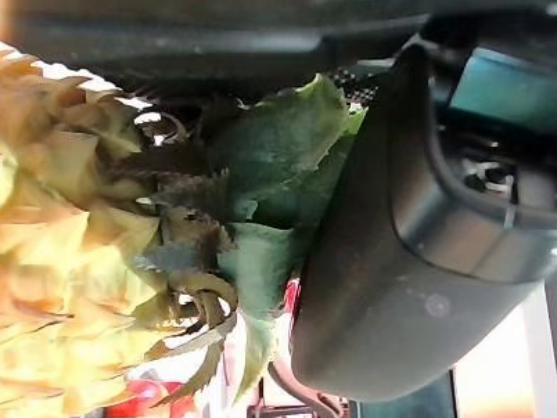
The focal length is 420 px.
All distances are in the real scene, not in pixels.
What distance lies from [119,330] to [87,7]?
0.215ft

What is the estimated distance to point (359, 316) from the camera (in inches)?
2.91

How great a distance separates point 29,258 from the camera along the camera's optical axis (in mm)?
83

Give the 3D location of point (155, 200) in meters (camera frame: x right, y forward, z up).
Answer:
(-0.024, 0.082, 0.001)

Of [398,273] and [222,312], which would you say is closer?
[398,273]

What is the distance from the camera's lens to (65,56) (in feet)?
0.199

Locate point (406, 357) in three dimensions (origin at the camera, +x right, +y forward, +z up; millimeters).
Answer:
(24, 78, -29)

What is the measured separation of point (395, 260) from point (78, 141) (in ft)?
0.210

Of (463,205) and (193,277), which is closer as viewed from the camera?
(463,205)

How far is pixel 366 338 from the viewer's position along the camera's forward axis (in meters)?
0.077

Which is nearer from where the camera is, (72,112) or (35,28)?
(35,28)

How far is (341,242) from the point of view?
0.072 metres

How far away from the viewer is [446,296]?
63 mm

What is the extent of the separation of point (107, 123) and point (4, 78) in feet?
0.086

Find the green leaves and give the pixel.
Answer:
[254, 200]

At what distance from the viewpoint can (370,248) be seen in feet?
0.211

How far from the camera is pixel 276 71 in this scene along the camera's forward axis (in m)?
0.065
